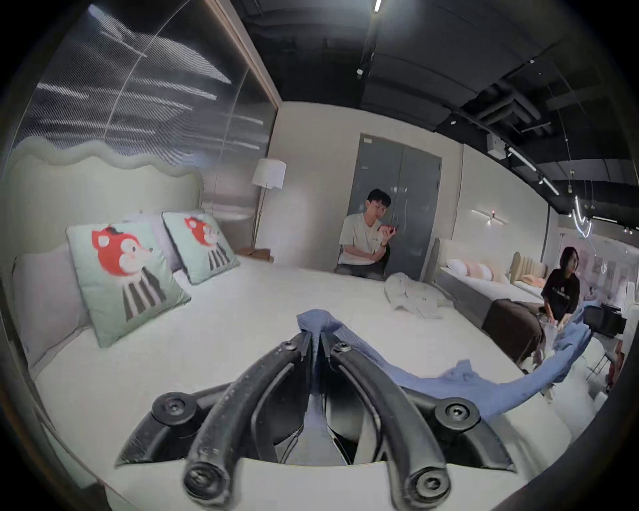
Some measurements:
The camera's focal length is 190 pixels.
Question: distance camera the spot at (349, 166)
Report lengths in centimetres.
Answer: 263.3 cm

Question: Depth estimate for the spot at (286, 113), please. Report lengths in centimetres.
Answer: 249.5 cm

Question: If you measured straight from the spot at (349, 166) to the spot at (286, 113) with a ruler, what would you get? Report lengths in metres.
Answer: 1.390 m

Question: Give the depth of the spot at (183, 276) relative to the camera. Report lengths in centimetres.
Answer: 79.6 cm

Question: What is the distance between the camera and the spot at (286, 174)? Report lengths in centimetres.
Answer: 268.3 cm

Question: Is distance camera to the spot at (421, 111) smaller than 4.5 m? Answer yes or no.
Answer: yes

